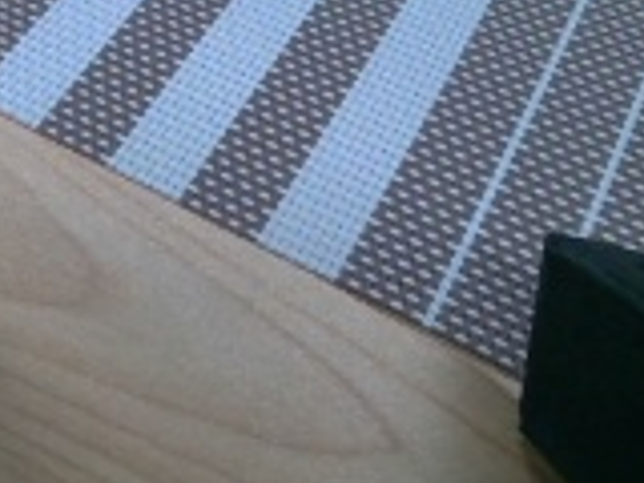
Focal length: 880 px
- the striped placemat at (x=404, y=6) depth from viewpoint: 5.5 in
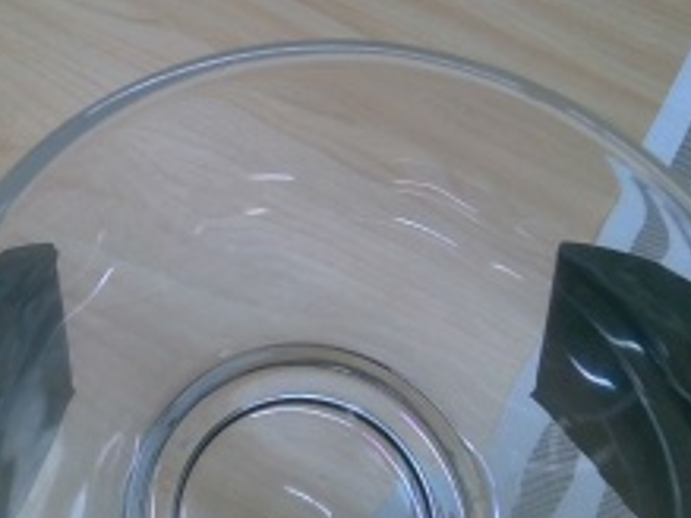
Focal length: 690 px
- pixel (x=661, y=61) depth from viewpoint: 14.2 in
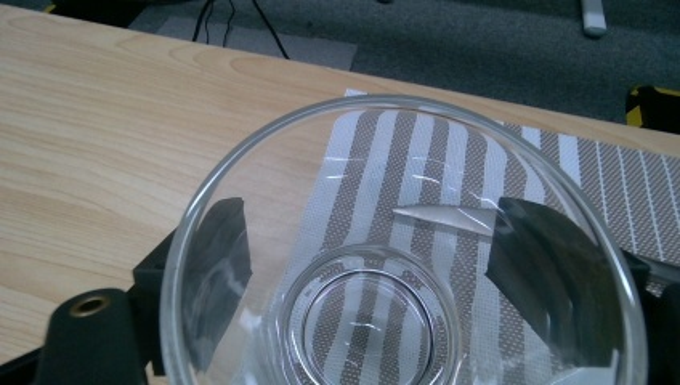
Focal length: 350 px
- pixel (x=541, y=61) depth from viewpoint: 48.3 in
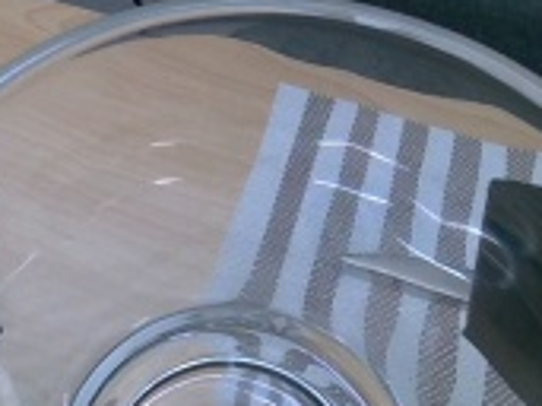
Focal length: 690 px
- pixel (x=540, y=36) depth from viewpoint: 55.1 in
